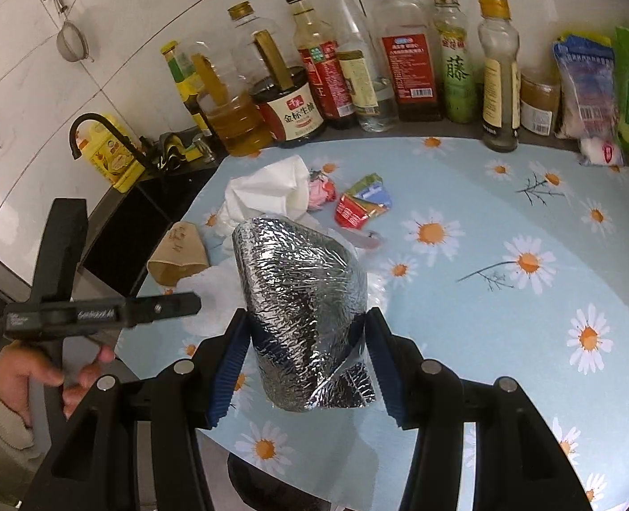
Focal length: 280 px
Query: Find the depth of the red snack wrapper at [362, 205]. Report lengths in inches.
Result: 11.2 in
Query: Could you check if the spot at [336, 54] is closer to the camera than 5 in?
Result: no
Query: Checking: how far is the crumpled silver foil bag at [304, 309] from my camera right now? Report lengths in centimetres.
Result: 10.2 cm
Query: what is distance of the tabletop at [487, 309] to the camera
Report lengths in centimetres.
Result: 19.5 cm
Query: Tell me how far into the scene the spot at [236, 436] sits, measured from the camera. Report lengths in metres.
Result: 0.206 m
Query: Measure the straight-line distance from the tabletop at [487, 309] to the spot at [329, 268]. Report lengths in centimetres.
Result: 17.0 cm
